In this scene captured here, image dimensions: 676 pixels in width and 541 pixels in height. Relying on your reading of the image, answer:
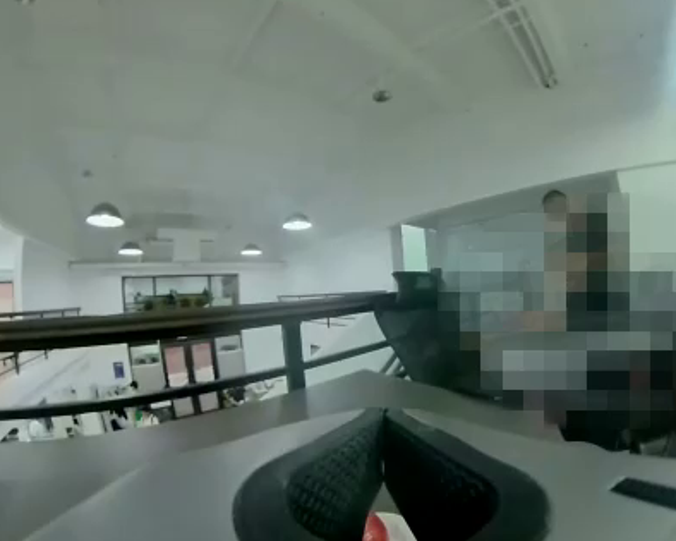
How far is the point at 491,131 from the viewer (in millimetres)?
2841

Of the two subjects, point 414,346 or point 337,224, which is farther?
point 337,224

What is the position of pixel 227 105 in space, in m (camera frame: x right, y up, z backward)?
(-1.500, 2.142, -3.041)

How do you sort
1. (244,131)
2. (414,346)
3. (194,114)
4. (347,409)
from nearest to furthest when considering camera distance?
(347,409) < (414,346) < (194,114) < (244,131)

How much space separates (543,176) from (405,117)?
214.8 cm

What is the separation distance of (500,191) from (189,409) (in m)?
8.496

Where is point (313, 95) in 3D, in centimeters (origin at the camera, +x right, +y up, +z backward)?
(-38.1, 227.0, -305.4)

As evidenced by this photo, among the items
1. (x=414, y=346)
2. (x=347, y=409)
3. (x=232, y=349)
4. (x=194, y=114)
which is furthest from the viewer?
(x=232, y=349)

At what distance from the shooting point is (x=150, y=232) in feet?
16.123

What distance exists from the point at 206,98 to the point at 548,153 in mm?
4215

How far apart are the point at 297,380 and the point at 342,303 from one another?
0.333 meters

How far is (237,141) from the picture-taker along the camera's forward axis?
12.431ft

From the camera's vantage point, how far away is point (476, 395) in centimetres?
57.3

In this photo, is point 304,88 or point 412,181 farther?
point 412,181

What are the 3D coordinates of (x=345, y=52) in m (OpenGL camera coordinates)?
(0.003, 2.390, -2.388)

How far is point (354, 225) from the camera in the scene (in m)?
4.856

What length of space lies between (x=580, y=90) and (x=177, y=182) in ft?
20.361

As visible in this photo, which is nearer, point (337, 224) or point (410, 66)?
point (410, 66)

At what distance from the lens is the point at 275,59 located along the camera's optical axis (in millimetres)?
2441

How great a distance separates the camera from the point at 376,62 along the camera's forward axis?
2.513m

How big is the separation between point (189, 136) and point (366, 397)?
4.233 metres

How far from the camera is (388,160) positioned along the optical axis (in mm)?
4146

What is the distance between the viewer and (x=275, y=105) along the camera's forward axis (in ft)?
10.441
